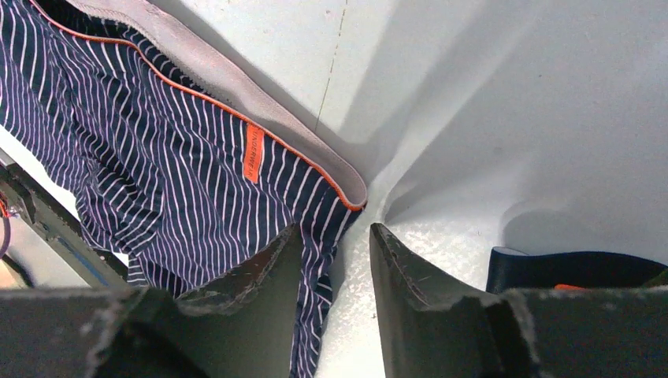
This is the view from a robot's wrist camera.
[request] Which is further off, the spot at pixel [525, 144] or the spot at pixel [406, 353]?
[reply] The spot at pixel [525, 144]
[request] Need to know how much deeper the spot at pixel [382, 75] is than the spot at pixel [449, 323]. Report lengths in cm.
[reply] 7.3 centimeters
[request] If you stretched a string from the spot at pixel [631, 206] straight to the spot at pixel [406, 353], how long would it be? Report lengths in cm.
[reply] 8.3 centimeters
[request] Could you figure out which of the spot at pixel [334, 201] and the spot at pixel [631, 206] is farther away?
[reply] The spot at pixel [334, 201]
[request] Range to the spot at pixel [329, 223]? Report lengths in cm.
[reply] 15.5 centimeters
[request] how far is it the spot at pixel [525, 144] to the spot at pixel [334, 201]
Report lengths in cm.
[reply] 7.6 centimeters
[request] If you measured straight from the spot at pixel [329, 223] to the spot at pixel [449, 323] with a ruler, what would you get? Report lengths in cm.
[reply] 11.0 centimeters
